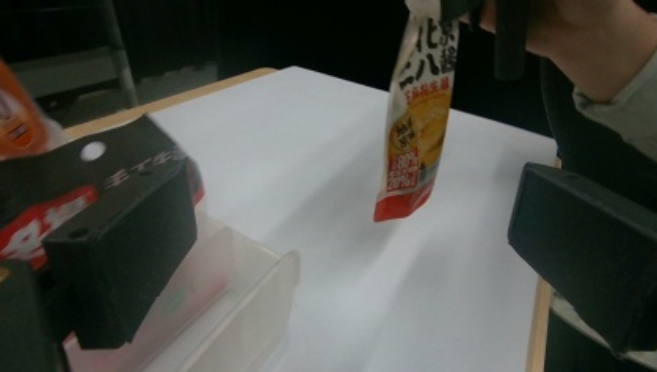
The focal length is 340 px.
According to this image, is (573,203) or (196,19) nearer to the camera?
(573,203)

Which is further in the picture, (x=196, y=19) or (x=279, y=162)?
(x=196, y=19)

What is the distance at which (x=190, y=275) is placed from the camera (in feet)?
0.68

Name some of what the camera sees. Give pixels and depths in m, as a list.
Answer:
- pouch (413, 115): 0.218 m

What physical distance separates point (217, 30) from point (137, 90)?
101.7cm

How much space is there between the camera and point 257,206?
1.108 ft

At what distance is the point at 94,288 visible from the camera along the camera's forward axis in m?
0.06

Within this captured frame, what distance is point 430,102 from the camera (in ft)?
0.73

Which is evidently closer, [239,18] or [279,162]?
[279,162]

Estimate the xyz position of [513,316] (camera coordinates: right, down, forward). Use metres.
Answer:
(0.142, 0.100, 0.258)

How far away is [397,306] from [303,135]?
11.04 inches

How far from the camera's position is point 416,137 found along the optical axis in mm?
225

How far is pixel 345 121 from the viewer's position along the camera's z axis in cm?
52.2

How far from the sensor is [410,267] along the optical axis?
291mm

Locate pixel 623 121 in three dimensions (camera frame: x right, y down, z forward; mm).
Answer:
(276, -60, 315)

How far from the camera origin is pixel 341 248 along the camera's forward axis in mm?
302

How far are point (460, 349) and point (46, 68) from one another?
6.180 feet

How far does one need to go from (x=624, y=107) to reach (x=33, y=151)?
46.5 cm
